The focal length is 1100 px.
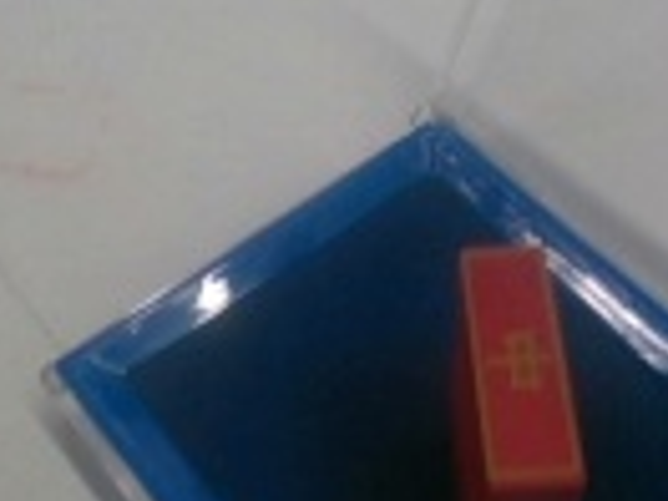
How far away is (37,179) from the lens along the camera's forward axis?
225 mm

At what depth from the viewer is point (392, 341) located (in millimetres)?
178

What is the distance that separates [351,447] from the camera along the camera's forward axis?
0.167 m

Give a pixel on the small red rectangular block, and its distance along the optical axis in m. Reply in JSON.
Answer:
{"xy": [518, 427], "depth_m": 0.120}

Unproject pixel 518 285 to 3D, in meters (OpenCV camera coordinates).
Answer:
(0.022, 0.004, 0.132)

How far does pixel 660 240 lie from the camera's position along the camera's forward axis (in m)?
0.205

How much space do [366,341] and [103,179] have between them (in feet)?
0.246

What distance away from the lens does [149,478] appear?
0.166m

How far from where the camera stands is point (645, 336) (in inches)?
6.85

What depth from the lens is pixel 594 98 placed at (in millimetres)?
227

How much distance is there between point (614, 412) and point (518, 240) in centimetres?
3.5

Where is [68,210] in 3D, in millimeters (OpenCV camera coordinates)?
(-53, -8, 220)

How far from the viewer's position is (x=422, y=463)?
0.541 feet

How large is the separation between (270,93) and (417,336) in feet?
0.255

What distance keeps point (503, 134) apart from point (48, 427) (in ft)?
0.345
